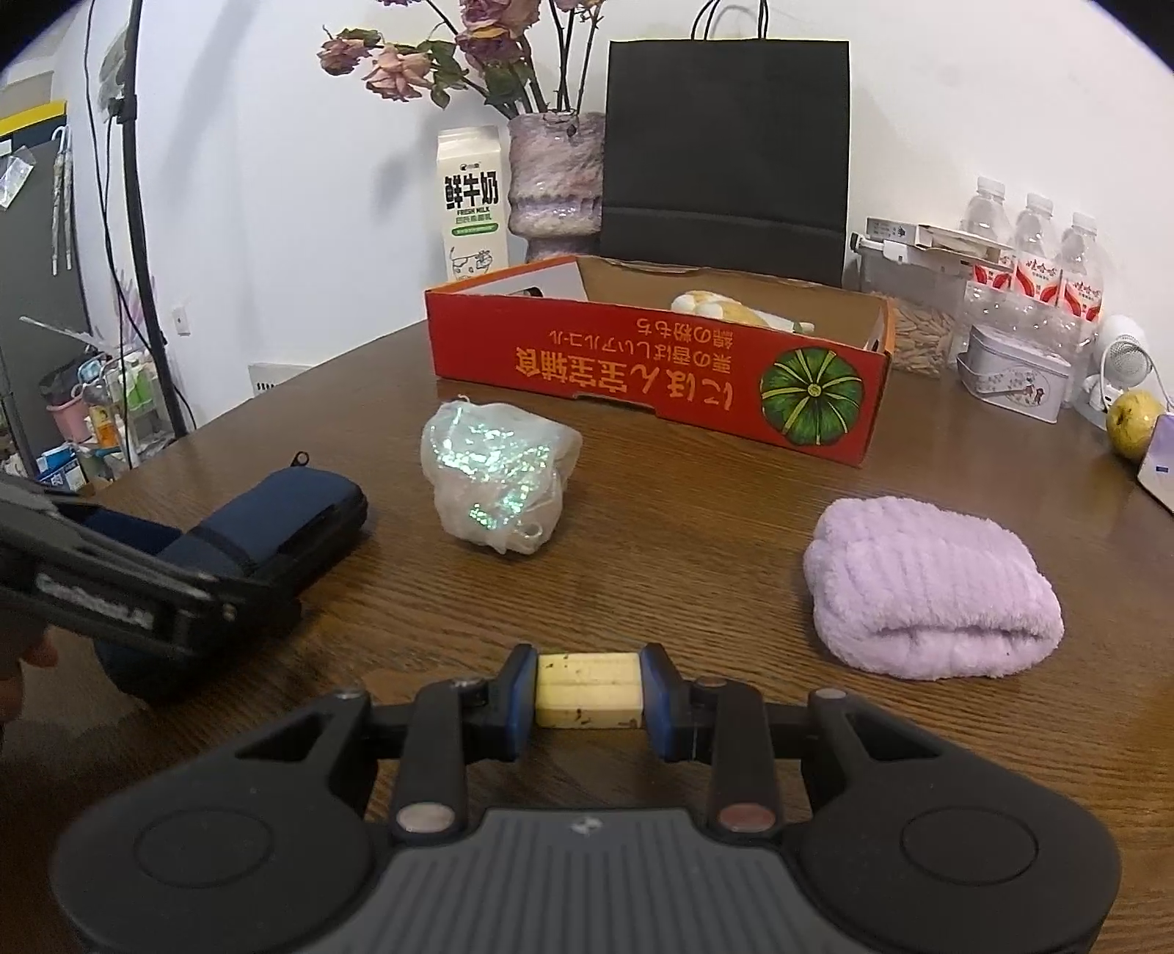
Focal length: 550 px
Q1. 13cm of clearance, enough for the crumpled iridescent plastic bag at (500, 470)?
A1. yes

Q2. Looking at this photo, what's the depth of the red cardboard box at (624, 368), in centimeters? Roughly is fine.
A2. Roughly 33cm from the viewpoint.

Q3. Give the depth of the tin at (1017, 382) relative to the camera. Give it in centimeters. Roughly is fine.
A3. I'd say 38cm.

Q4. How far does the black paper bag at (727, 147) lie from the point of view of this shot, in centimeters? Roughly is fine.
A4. I'd say 42cm.

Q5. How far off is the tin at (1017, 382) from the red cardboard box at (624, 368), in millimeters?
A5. 380mm or so.

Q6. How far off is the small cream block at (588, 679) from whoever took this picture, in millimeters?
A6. I'd estimate 137mm.

